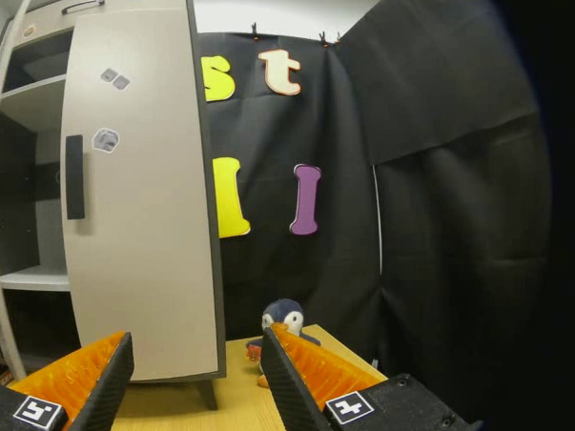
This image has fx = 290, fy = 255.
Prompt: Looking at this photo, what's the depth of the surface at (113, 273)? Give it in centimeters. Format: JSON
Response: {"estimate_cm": 37}

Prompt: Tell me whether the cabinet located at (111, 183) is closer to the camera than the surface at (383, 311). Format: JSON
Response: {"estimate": true}

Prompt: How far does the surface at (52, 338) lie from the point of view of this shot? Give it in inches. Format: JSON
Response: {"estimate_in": 19}

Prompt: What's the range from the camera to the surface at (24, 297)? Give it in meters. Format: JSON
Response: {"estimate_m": 0.46}

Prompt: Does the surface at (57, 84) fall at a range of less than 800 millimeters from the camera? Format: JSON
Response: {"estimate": true}

